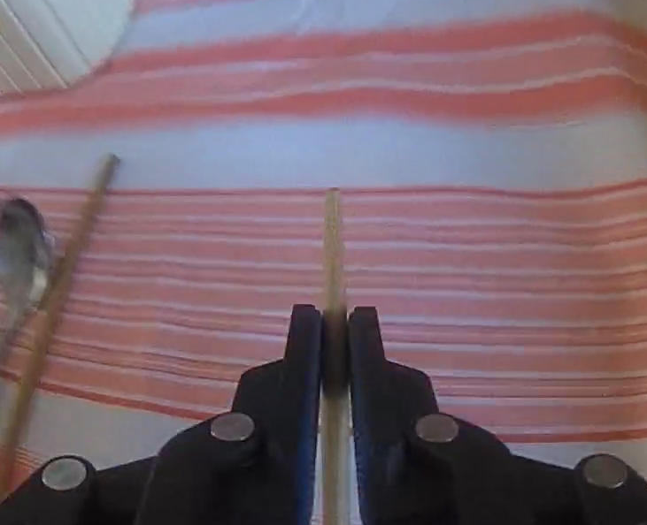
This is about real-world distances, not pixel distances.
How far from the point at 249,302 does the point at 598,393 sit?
0.373 feet

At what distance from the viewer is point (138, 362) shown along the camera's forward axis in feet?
0.579

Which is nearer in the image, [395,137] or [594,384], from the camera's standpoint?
[594,384]

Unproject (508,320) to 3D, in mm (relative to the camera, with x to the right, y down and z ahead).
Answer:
(56, 19, 159)

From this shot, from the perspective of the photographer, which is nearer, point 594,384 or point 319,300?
point 594,384

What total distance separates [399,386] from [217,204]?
0.125 metres

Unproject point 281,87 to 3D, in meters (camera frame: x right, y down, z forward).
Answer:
(-0.017, -0.069, 0.210)

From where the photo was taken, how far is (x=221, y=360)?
6.79 inches

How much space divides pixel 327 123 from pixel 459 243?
0.068 m

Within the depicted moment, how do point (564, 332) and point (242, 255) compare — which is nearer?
point (564, 332)

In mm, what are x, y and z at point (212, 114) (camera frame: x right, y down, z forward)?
(-45, -59, 211)

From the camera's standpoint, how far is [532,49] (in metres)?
0.189

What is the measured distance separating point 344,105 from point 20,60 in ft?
0.516

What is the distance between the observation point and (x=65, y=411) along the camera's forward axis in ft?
0.567

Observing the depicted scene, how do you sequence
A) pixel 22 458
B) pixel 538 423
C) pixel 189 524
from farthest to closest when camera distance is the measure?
pixel 22 458, pixel 538 423, pixel 189 524

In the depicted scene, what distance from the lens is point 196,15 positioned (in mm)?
239

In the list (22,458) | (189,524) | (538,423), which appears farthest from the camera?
(22,458)

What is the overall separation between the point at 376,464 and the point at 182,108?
0.600ft

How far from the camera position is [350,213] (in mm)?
183

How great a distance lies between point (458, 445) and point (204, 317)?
122mm

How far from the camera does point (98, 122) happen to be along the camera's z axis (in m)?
0.222

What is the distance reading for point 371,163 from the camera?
0.619 ft

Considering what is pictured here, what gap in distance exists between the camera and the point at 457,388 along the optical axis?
0.508 feet
